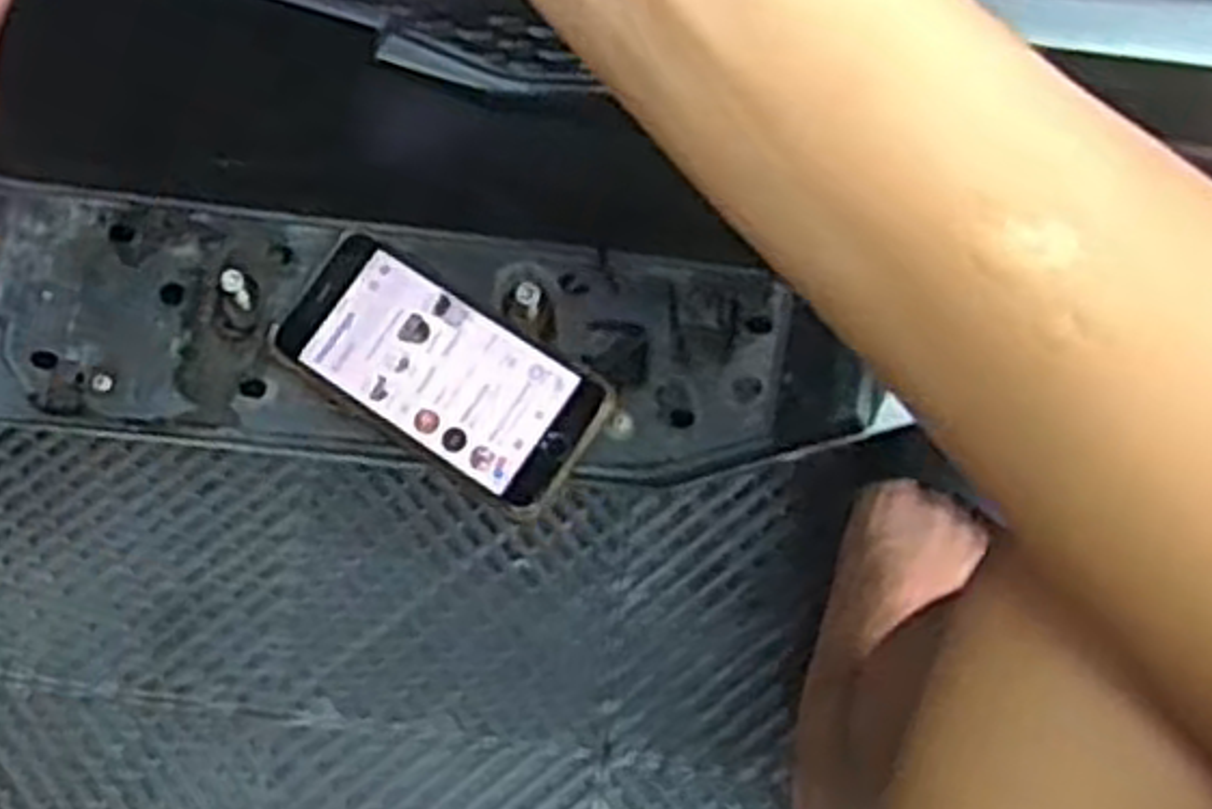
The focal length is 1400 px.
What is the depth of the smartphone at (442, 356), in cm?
58.7
